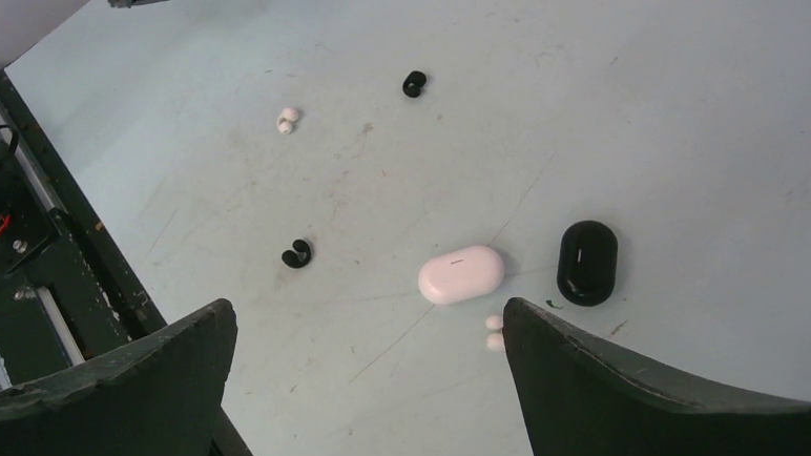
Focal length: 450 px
- What advance is still needed to bring the fingertips level with the shut white case located at (x=461, y=274) (centimetres)? Just the number.
= 12.6
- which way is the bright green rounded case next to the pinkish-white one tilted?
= that case is black, not green, and it's nearly upright
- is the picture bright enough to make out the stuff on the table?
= yes, it's bright enough
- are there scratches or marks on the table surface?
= yes, a few thin lines and specks
- How far should I advance the hand so its fingertips are level with the black C-shaped bud located at (x=296, y=253) (centimetres)? Just the number.
= 17.8
